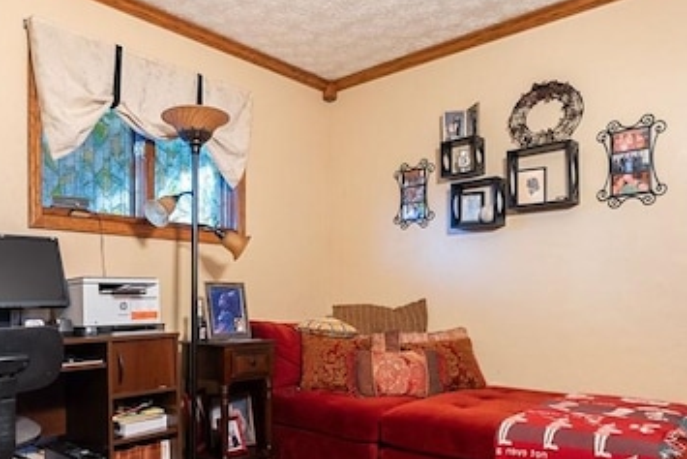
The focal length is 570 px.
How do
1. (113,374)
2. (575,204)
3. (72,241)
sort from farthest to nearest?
1. (575,204)
2. (72,241)
3. (113,374)

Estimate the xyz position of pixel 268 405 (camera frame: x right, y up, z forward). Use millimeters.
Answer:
(-423, -981, 3059)

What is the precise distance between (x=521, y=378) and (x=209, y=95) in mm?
2581

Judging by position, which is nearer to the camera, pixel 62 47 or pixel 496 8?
pixel 62 47

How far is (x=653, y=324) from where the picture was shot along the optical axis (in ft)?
10.7

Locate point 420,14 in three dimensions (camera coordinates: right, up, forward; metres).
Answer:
(0.42, 1.25, 3.66)

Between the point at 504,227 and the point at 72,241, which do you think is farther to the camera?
the point at 504,227

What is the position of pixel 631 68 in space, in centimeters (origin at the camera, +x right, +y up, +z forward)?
(148, 82, 347)

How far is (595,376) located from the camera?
3386 millimetres

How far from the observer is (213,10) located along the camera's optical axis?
3387 millimetres

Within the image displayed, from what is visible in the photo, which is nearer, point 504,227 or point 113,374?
point 113,374

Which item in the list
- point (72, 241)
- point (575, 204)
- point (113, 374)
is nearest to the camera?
point (113, 374)

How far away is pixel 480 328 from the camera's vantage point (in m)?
3.77

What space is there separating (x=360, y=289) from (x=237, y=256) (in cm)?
124

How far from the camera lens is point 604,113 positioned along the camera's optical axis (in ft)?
11.5

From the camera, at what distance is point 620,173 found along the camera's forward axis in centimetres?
343

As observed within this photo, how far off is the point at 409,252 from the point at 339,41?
4.86 feet

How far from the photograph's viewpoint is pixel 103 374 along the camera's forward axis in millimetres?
2296

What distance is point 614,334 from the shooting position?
3362 mm

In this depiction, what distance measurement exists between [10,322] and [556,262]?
296 cm

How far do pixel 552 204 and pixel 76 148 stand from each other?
267cm

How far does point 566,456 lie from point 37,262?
234 cm

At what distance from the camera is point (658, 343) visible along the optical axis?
3.24 metres
